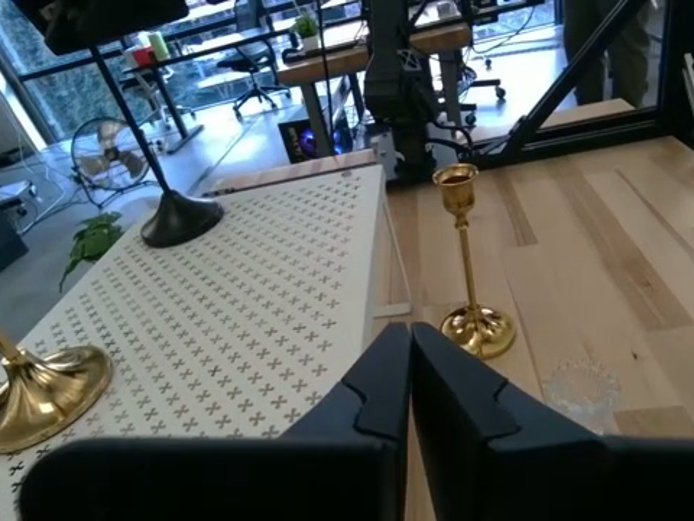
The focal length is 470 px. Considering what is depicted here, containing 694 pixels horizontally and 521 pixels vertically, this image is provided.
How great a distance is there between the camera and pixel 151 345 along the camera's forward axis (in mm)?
276

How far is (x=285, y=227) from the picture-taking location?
35.4cm

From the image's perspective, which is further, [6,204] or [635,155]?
[6,204]

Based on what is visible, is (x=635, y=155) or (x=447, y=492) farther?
(x=635, y=155)

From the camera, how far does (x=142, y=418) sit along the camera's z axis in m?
0.225

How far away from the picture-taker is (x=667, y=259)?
0.448 meters

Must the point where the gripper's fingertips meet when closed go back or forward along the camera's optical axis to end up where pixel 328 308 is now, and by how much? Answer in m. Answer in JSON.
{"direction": "forward", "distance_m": 0.148}

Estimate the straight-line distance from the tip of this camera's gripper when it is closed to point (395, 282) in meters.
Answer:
0.432

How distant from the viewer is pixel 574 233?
52.4cm

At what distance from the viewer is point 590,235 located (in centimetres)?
51.3

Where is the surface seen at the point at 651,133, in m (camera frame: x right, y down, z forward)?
(0.449, -0.187, 0.667)

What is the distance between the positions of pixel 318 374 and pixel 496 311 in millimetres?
269

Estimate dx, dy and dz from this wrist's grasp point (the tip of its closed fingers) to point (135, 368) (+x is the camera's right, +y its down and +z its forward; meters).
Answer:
(-0.131, 0.039, 0.152)

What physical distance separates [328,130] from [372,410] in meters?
2.157

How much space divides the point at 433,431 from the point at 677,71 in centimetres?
74.9

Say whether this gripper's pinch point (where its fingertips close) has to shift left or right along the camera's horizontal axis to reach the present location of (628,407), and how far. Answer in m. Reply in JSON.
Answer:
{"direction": "right", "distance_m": 0.191}

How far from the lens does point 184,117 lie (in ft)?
16.812

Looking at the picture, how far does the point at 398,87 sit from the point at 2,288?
339.8 centimetres

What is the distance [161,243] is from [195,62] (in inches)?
199.41

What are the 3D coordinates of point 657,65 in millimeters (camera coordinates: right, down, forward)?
(438, -275, 638)

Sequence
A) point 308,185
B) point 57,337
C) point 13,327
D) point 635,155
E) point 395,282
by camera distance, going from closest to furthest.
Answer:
point 57,337
point 308,185
point 395,282
point 635,155
point 13,327

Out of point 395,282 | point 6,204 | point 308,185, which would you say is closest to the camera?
point 308,185

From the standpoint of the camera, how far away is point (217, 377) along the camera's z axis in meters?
0.237

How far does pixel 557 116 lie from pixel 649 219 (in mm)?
364

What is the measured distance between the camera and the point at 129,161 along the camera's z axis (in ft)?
12.458

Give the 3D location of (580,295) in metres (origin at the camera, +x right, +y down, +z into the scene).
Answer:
(0.225, 0.034, 0.439)

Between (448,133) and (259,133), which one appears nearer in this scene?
(448,133)
